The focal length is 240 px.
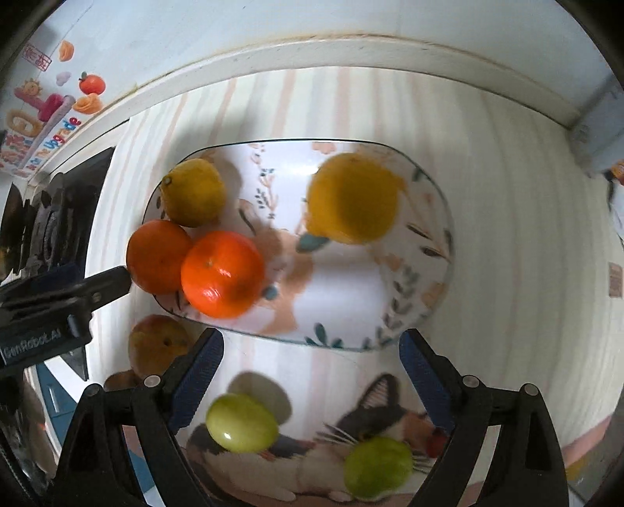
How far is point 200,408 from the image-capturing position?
0.199 metres

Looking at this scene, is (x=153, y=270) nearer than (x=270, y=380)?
Yes

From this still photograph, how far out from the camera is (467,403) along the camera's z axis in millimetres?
55

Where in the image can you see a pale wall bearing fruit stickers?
(78,97)

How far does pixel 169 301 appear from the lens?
18.9cm

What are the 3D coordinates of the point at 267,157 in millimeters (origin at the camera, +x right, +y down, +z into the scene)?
(-37, -93, 193)

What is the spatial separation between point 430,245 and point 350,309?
0.252ft

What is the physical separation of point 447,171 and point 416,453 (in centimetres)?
26.7

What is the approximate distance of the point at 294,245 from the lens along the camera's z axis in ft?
0.630

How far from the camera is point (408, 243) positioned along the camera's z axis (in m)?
0.174

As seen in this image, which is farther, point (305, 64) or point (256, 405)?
point (305, 64)

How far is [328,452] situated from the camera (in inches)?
6.85

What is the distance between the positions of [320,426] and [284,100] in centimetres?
32.9

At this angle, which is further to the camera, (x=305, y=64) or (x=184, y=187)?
(x=305, y=64)

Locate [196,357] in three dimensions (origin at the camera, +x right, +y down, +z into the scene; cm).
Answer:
(-4.6, 3.7, 8.4)

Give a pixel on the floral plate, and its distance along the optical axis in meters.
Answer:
(421, 281), 0.162 meters

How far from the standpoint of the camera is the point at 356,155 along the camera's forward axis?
13.4 cm

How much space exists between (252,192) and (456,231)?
0.595 ft

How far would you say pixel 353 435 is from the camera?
0.567ft
